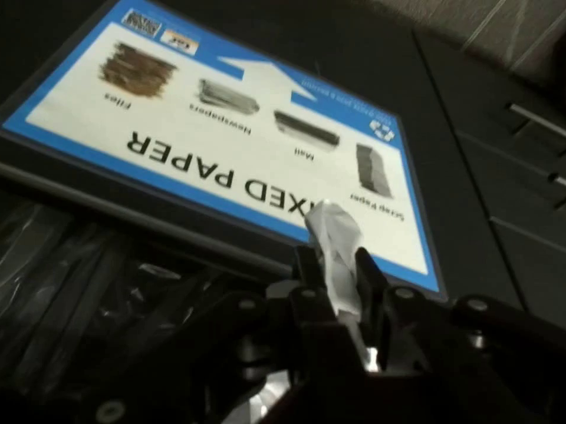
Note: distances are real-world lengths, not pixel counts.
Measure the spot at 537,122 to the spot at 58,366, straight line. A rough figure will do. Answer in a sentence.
Going straight from the spot at 537,122 to the spot at 58,366 covers 66 cm.

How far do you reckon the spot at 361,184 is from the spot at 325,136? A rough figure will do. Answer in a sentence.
The straight-line distance between the spot at 361,184 and the spot at 325,136 is 5 cm.

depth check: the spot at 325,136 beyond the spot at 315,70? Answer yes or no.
No.

